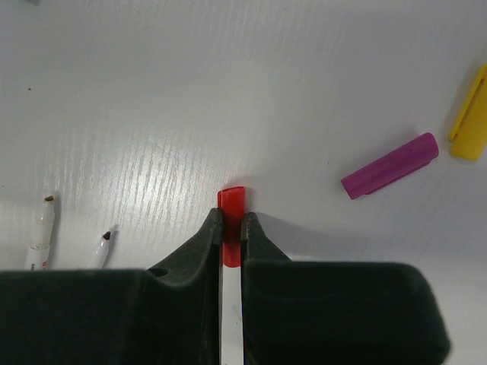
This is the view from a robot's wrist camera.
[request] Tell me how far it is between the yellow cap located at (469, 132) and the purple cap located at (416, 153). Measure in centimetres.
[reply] About 2.3 centimeters, straight-line.
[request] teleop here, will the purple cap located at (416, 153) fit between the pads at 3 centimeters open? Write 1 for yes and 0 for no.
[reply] 1
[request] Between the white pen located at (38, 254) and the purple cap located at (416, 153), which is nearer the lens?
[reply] The purple cap is nearer the lens.
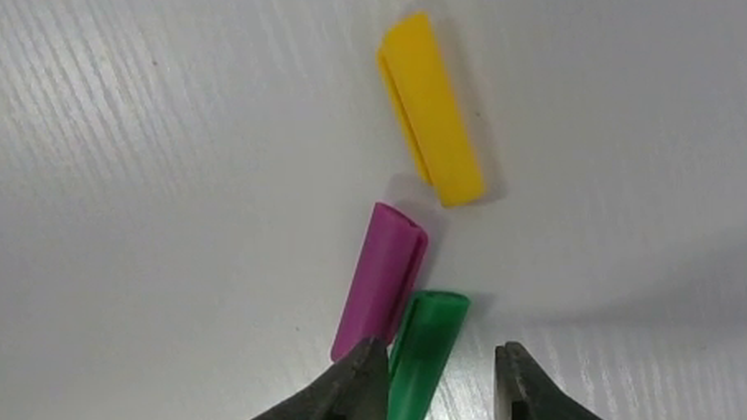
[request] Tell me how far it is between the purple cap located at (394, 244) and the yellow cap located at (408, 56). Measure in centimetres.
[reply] About 4.2 centimeters, straight-line.
